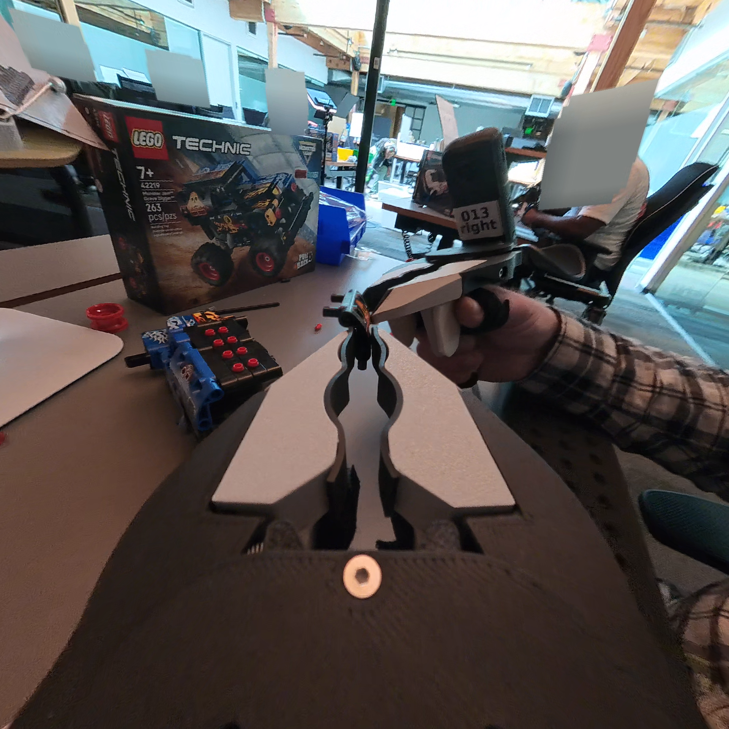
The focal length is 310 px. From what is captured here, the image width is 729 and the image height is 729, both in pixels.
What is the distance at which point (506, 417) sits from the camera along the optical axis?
0.281 meters

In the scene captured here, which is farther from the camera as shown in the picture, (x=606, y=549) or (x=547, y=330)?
(x=547, y=330)

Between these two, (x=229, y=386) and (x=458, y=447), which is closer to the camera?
(x=458, y=447)

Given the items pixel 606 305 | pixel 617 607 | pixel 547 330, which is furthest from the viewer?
pixel 606 305

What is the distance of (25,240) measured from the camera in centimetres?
85.7

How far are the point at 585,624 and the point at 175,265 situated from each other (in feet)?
1.337

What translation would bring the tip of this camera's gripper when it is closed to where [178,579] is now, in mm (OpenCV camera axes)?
(-32, 52, -99)

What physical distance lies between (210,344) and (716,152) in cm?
534.7

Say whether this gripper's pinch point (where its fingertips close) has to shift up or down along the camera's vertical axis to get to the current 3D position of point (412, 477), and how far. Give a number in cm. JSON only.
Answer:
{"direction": "down", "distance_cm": 4.1}

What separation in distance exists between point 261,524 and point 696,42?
7309 mm

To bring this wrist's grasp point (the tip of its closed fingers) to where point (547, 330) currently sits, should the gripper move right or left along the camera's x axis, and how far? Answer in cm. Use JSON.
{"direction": "right", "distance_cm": 15.4}

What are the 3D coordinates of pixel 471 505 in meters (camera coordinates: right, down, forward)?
(0.022, 0.029, 0.063)

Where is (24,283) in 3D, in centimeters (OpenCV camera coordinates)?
(-40.8, -9.8, 36.7)

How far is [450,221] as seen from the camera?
147.0 centimetres

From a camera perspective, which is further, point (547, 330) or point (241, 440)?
point (547, 330)

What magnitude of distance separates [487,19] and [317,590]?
7.032 metres

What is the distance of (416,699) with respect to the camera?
0.038 meters

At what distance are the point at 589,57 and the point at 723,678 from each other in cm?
715.6

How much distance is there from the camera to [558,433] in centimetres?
26.5

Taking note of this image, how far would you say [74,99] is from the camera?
0.873ft

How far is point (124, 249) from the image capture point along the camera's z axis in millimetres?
331

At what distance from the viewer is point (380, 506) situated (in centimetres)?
20.9

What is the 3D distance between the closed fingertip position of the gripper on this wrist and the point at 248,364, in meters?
0.069

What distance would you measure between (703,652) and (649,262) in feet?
16.832

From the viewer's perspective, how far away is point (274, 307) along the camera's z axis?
0.411m

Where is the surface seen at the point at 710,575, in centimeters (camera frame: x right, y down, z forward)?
(98.5, 60.0, 87.1)

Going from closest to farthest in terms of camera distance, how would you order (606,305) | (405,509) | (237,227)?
(405,509), (237,227), (606,305)
